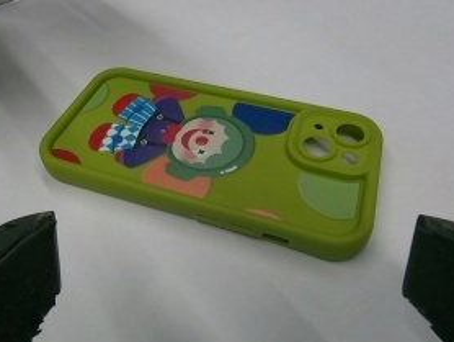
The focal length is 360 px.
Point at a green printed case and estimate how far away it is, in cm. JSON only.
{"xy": [252, 162], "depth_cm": 15.6}
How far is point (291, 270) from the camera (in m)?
0.137
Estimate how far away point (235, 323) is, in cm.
12.7
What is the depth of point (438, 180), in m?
0.158
